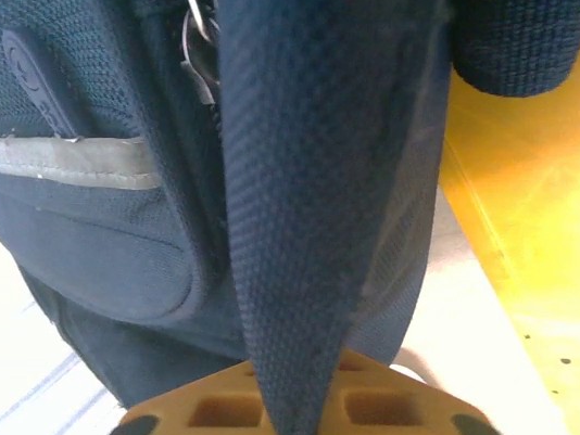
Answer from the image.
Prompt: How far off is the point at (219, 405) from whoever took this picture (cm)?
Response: Its depth is about 7.2 centimetres.

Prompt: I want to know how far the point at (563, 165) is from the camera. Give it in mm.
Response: 86 millimetres or so.

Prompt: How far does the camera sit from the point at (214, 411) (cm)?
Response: Somewhere near 7.3 centimetres.

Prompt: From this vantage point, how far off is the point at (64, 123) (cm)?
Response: Roughly 8.4 centimetres.

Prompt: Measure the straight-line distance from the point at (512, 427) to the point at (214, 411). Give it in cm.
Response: 14.6 centimetres

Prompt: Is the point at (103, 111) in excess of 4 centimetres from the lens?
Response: yep

